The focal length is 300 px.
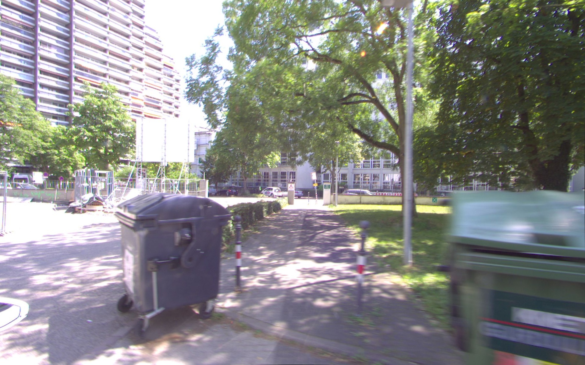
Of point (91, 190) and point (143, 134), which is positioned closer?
point (91, 190)

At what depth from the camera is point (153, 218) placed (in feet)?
9.69

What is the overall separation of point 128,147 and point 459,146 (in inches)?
1173

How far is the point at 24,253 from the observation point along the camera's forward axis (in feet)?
22.4

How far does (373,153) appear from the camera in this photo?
60.8ft

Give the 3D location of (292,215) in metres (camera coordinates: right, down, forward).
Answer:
(0.00, 1.29, 14.79)

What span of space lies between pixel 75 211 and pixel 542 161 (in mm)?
24155

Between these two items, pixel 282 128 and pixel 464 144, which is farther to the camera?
pixel 464 144

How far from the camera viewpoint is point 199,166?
61.4 meters

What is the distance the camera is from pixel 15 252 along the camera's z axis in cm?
696

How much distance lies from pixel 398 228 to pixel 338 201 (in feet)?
48.3

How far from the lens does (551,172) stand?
13.3 meters

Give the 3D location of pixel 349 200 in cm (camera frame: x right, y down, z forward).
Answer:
(474, 100, 2501)

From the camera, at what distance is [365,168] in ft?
182

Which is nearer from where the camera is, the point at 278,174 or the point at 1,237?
the point at 1,237

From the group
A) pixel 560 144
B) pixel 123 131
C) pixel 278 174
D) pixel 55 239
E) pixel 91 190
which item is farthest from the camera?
pixel 278 174

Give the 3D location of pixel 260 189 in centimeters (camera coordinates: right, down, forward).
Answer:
(-561, 21, 5195)

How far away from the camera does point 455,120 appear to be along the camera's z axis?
1710 centimetres

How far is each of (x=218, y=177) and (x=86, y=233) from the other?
4006 centimetres

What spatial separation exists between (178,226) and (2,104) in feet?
132

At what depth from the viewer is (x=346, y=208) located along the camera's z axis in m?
20.2

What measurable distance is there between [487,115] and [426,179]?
12.9 feet

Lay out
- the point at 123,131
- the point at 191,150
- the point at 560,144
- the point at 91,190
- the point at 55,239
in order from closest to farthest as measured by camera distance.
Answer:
the point at 55,239 → the point at 560,144 → the point at 91,190 → the point at 191,150 → the point at 123,131
